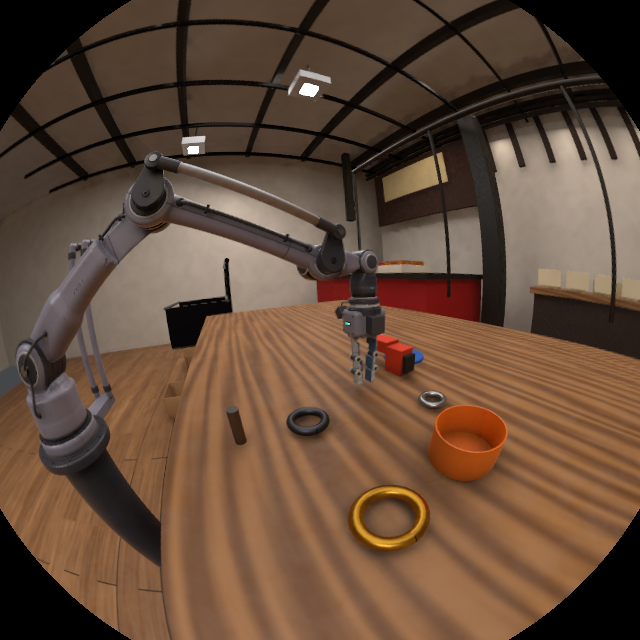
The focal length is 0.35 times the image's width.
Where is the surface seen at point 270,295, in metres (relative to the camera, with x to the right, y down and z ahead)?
(-1.102, -0.545, 4.883)

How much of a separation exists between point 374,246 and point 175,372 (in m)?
5.56

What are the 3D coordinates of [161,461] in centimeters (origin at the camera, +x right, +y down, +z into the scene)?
(-109.9, 98.1, 105.6)

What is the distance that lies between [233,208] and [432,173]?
4.16 m

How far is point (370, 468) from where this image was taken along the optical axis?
0.819 feet

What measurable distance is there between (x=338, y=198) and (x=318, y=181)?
0.69 m

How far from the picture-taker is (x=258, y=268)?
15.317ft

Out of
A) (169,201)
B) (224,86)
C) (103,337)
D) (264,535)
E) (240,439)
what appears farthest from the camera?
(103,337)

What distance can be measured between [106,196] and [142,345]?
3539mm

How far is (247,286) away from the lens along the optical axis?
15.186 feet

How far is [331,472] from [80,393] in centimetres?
358.5

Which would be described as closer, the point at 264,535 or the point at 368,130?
the point at 264,535

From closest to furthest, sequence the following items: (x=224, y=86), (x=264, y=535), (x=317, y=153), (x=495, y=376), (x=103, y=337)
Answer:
1. (x=264, y=535)
2. (x=495, y=376)
3. (x=224, y=86)
4. (x=103, y=337)
5. (x=317, y=153)

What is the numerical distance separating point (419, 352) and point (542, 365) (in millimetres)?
416

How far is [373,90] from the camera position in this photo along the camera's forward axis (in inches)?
75.97

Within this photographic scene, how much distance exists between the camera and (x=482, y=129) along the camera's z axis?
2.05 metres

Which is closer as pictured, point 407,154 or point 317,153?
point 407,154

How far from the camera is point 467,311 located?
8.736 feet

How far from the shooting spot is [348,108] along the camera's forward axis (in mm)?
2429

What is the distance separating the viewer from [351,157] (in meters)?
4.59

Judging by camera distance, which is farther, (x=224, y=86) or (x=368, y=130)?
(x=368, y=130)

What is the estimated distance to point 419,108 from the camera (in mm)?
2396

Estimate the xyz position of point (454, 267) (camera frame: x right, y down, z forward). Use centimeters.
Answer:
(260.0, -101.5, 371.1)
